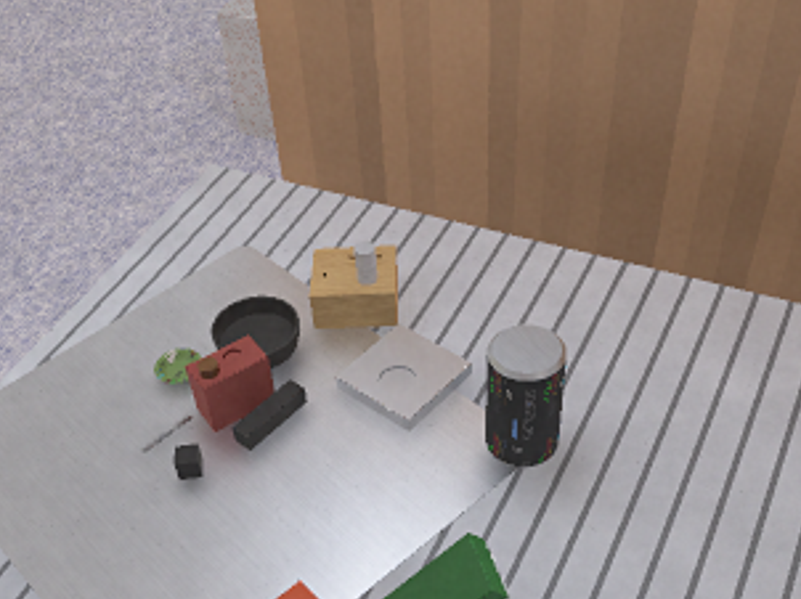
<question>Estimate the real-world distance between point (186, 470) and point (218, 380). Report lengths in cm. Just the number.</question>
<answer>8.9</answer>
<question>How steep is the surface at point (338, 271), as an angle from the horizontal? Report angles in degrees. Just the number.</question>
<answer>1</answer>
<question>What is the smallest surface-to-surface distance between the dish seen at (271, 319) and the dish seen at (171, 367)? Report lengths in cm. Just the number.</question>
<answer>1.8</answer>
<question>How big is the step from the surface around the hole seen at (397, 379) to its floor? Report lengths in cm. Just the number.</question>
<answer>0.4</answer>
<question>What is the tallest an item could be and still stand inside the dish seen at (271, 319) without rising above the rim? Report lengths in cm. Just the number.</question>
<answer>1.9</answer>
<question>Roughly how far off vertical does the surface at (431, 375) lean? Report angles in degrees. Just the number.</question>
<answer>89</answer>
